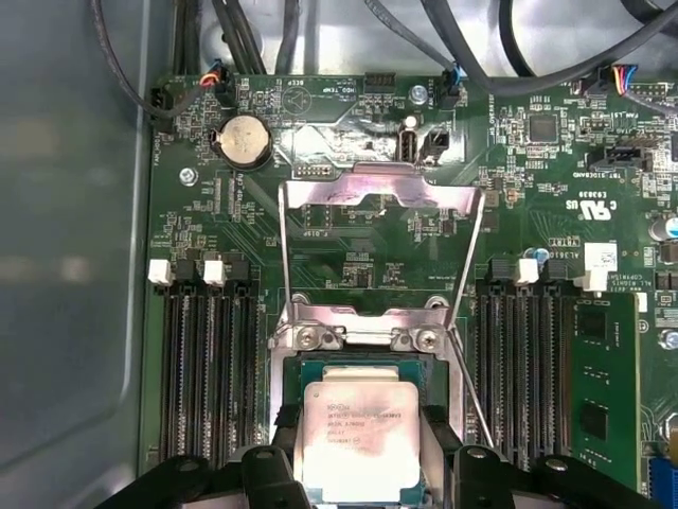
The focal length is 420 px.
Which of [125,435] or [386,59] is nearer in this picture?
[125,435]

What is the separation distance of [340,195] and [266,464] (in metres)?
0.104

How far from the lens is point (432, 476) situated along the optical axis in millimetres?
131

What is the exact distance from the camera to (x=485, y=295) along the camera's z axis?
0.545ft

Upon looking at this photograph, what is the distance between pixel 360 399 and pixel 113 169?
12.4 centimetres

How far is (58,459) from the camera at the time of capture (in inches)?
4.90

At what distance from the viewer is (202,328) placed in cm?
16.6

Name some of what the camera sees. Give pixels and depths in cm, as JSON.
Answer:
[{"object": "thin rod", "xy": [473, 384], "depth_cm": 16.5}, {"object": "cover", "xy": [376, 186], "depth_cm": 17.0}, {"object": "cpu", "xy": [356, 444], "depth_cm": 15.5}]

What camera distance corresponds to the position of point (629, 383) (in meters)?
0.134

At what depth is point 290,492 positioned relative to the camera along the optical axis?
0.089m

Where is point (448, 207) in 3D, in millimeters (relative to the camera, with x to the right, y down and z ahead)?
(45, -21, 167)

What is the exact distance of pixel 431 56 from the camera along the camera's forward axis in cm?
18.8

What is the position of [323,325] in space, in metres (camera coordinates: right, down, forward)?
(-0.005, 0.026, 0.165)

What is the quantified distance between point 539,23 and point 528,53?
0.051 ft

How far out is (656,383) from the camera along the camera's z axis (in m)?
0.164

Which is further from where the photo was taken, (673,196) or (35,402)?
(673,196)

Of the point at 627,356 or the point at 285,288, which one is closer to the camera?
the point at 627,356

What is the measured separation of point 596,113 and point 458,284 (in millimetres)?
92
